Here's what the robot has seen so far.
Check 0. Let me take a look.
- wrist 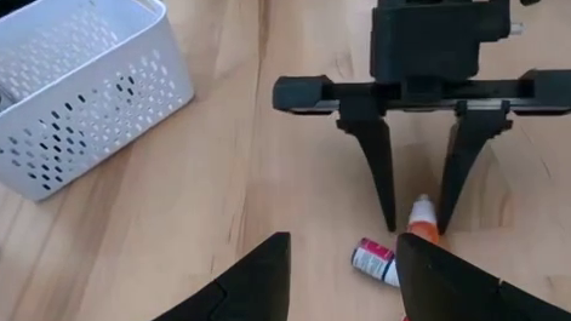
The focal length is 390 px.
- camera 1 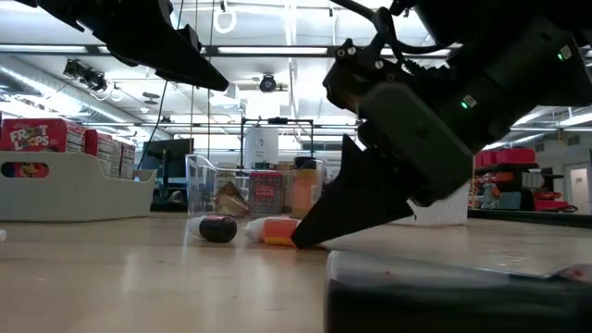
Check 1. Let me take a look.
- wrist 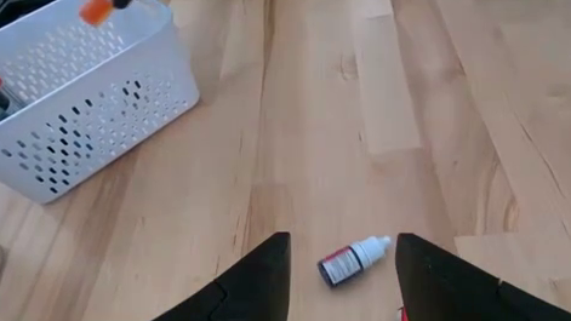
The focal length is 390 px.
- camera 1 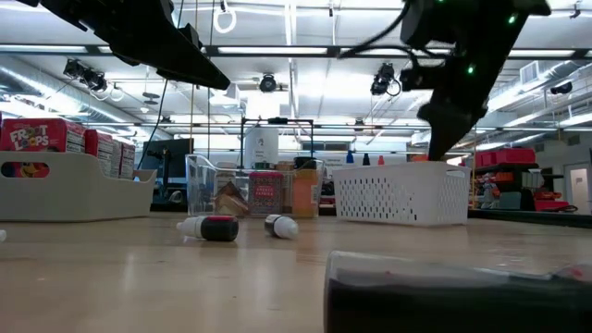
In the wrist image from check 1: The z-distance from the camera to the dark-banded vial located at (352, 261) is 23 centimetres.
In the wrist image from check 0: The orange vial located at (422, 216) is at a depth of 24 centimetres.
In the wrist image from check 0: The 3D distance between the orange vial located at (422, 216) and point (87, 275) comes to 24 centimetres.
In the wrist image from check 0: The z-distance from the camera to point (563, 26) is 35 centimetres.
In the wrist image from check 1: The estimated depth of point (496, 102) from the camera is 31 centimetres.
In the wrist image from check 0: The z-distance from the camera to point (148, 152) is 35 centimetres.
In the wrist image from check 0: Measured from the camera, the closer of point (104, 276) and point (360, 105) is point (360, 105).
